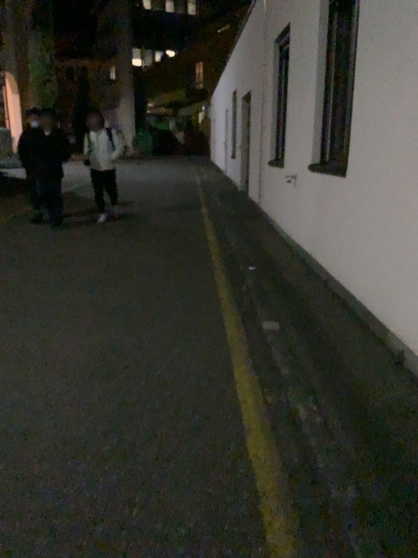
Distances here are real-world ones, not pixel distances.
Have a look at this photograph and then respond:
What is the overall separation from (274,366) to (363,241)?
1.17 meters

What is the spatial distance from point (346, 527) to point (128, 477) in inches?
34.4

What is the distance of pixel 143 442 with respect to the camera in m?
2.17

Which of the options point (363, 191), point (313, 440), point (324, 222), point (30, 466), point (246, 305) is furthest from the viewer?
point (324, 222)

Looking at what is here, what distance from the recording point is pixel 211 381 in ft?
9.03

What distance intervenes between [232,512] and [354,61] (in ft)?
10.6

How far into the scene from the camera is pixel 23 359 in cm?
293

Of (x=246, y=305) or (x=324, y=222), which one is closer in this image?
(x=246, y=305)

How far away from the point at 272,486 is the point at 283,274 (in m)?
2.94

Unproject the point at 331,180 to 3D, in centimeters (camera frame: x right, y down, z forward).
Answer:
(109, -82, 414)

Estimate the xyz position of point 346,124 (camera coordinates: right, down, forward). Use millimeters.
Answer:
(1110, -1193, 3754)

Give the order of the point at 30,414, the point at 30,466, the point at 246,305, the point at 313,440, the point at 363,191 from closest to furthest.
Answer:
the point at 30,466 → the point at 313,440 → the point at 30,414 → the point at 363,191 → the point at 246,305

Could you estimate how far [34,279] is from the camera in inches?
178

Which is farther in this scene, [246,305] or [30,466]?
[246,305]

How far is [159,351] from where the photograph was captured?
3.12 metres

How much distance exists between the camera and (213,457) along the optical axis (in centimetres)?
209

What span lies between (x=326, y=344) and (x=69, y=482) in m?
1.89

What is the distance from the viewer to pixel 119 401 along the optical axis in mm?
2496

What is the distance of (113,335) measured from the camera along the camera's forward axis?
3314mm

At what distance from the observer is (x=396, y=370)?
9.12ft

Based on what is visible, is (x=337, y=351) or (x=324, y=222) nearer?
(x=337, y=351)

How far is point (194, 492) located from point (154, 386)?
0.86 m

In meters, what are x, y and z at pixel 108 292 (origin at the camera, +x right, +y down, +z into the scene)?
(-0.89, 0.17, 4.19)
